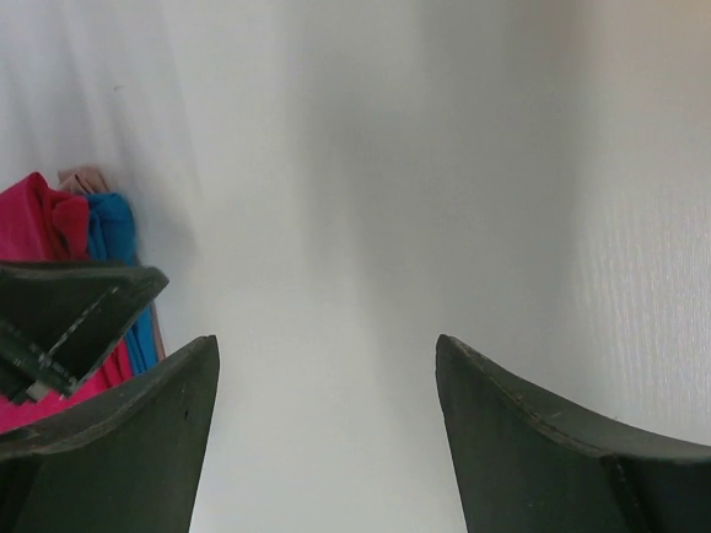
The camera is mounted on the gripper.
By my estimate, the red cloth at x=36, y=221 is 332 mm from the camera.
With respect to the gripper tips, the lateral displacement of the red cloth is 204 mm left.
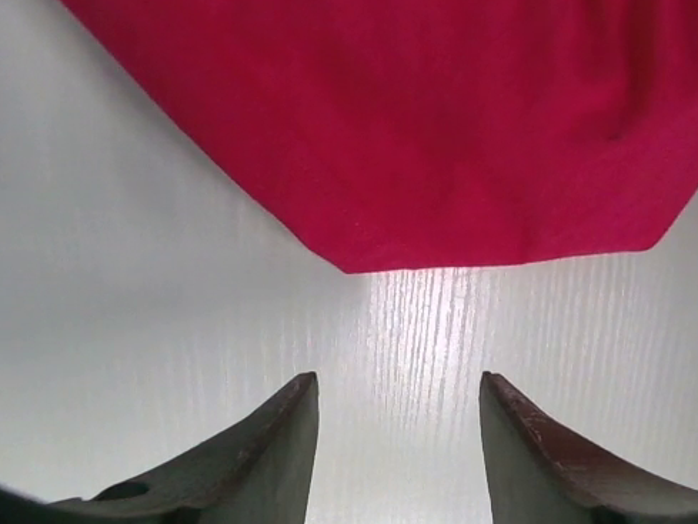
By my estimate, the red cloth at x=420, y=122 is 171 mm from the camera.
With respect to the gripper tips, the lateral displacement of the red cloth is 7 mm right.
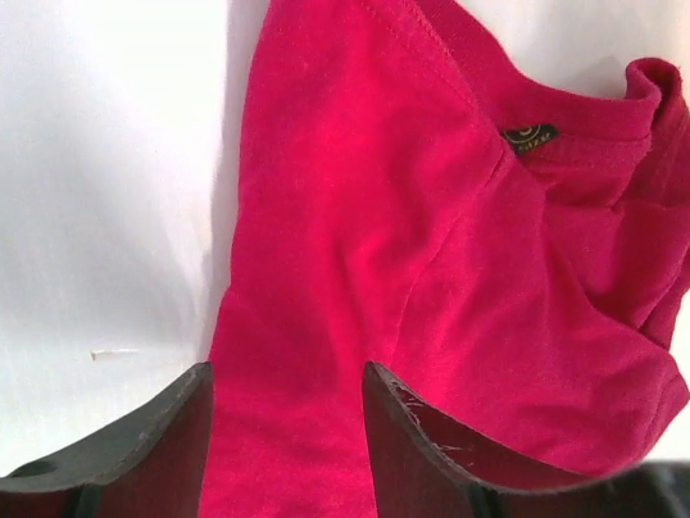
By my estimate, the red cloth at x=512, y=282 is 178 mm from the camera.
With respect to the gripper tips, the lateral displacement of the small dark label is 81 mm right.
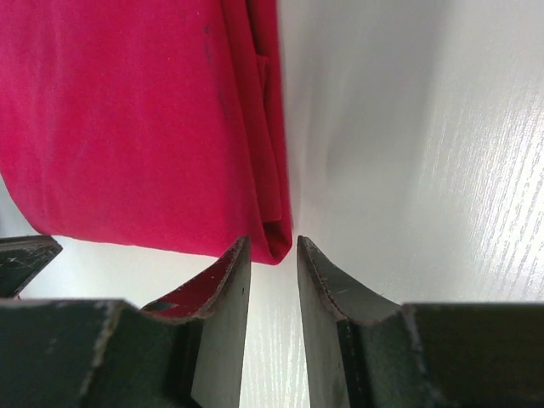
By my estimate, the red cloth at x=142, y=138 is 183 mm from the camera.
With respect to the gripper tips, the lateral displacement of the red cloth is 73 mm left.
